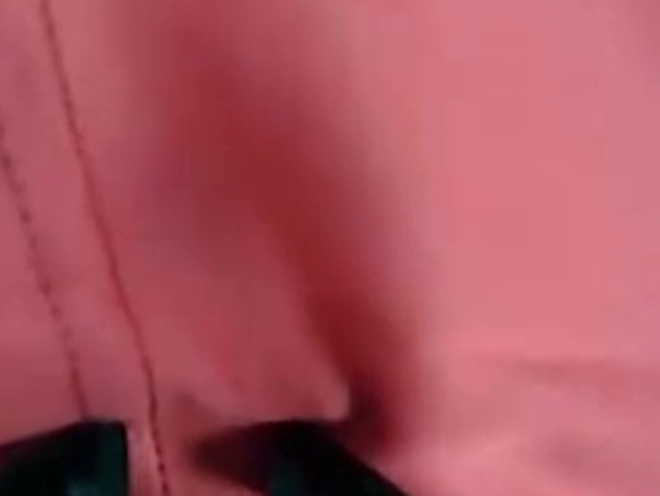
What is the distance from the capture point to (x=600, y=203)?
12.1cm

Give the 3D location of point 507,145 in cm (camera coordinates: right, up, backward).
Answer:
(1.8, 1.0, -11.5)

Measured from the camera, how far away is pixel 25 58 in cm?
10.2

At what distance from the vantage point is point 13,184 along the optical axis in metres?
0.11

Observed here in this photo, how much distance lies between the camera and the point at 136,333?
0.12m

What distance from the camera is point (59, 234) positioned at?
0.362 ft

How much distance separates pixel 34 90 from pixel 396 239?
0.04 m

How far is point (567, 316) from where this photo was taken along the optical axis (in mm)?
126

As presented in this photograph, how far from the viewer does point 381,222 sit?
0.12m

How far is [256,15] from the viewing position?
10.5 cm

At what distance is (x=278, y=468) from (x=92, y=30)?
5.3 cm

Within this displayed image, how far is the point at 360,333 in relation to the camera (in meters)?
0.12

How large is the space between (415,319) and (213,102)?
3.3cm

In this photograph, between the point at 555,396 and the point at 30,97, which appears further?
the point at 555,396

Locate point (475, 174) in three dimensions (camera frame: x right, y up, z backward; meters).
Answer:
(0.015, 0.007, -0.116)

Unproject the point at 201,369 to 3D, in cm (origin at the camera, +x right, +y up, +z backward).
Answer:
(-1.4, -1.4, -12.2)

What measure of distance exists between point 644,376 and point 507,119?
0.123ft
